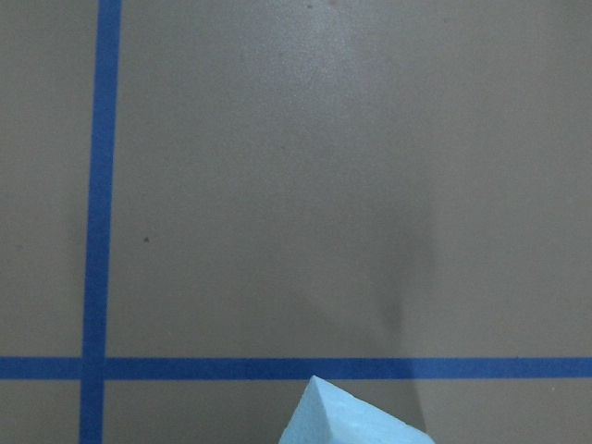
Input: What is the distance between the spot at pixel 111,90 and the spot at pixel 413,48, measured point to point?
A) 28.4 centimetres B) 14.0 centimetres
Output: B
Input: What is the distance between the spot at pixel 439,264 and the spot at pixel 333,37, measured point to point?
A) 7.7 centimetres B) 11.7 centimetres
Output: B
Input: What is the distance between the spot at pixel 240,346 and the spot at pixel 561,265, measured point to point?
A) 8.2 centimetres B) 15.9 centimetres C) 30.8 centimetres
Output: B
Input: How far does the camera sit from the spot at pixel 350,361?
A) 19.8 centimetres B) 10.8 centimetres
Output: A
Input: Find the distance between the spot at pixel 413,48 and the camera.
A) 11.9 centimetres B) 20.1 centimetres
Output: B
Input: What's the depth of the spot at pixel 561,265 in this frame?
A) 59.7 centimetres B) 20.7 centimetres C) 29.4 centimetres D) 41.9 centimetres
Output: B
